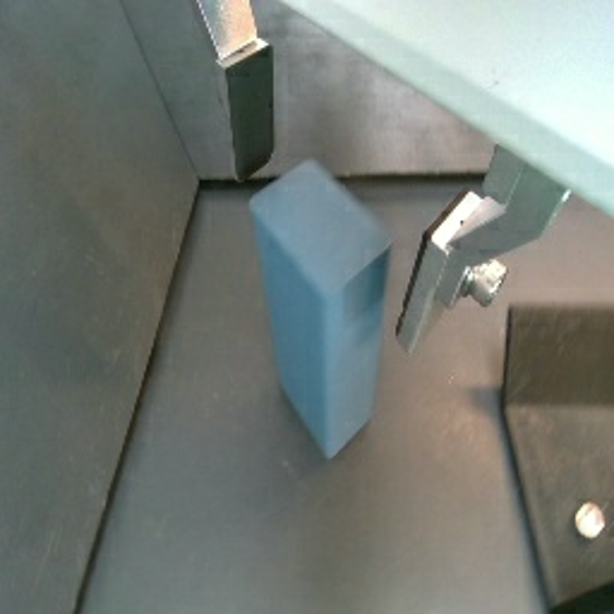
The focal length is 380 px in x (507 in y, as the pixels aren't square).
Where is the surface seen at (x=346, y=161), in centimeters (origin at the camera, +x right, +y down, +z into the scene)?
(3.7, -8.8, 29.6)

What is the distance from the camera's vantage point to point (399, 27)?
7.2 cm

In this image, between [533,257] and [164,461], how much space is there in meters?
0.258

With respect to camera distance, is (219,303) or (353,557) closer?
(353,557)

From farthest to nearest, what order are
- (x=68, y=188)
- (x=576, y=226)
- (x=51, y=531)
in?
(x=576, y=226), (x=68, y=188), (x=51, y=531)

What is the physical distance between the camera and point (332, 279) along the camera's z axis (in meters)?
0.126

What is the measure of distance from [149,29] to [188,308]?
183mm

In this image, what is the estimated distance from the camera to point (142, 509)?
0.193 m

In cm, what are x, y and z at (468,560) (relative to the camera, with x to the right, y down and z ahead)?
(7.8, 8.7, 17.3)

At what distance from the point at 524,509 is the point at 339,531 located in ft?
0.297

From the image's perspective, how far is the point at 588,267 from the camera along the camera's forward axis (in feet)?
0.821

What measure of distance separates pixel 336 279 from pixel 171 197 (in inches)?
7.78

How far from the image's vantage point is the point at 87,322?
0.681ft

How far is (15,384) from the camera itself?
17.4 centimetres

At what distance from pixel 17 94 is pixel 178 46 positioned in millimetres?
127

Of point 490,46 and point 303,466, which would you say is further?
point 303,466

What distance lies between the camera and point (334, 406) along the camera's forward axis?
0.168m

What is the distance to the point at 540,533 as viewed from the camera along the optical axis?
0.558ft

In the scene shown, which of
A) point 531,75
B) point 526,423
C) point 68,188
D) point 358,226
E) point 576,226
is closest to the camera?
point 531,75

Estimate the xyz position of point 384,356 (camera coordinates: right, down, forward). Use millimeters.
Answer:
(52, 21, 228)

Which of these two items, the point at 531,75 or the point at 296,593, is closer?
the point at 531,75

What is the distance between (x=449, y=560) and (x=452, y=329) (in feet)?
0.334

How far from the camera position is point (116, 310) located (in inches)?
8.75
